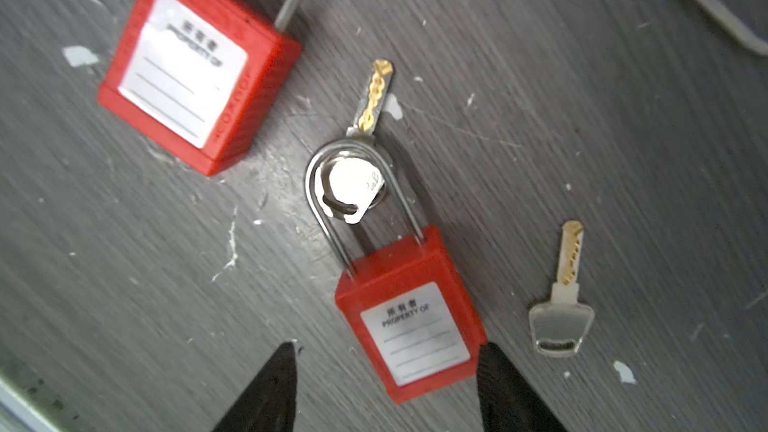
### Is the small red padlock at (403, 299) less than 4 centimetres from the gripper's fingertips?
yes

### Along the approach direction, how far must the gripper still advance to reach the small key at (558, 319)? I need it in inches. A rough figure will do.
1 inch

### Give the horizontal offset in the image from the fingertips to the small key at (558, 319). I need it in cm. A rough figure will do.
7 centimetres right

